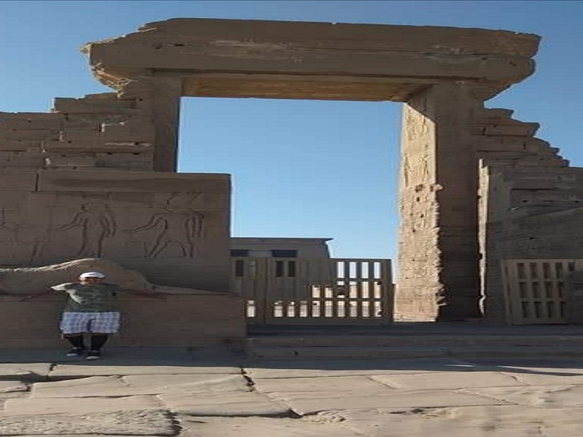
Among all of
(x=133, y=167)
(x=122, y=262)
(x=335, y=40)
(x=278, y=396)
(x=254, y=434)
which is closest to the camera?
(x=254, y=434)

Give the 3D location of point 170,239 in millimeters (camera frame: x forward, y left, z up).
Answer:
(9421, 1707, -292)

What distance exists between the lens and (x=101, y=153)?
11484mm

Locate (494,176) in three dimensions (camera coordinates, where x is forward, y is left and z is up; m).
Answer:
(13.65, -4.02, 0.83)

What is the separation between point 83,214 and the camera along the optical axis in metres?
9.34

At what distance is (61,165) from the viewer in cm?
1112

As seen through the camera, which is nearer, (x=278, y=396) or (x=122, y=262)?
(x=278, y=396)

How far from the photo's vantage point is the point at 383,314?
11.1m

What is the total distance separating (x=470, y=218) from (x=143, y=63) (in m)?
7.31

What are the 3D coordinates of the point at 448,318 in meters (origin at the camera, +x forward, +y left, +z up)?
(13.72, -3.14, -2.01)

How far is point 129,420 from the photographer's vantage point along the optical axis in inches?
156

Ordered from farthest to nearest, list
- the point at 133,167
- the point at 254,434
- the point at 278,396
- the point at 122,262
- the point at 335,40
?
the point at 335,40, the point at 133,167, the point at 122,262, the point at 278,396, the point at 254,434

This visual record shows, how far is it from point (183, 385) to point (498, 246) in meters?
9.49

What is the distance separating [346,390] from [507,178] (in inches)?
361

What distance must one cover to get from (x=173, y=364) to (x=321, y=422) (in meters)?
3.13

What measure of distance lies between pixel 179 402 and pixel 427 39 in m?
11.1

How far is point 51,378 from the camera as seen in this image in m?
5.96

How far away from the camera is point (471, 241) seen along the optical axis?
558 inches

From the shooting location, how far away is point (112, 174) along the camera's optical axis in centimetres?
949

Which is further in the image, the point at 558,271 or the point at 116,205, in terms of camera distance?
the point at 558,271

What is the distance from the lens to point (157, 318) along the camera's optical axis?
834 centimetres

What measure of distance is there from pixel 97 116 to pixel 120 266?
15.2 ft

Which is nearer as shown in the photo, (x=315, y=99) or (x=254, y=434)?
(x=254, y=434)
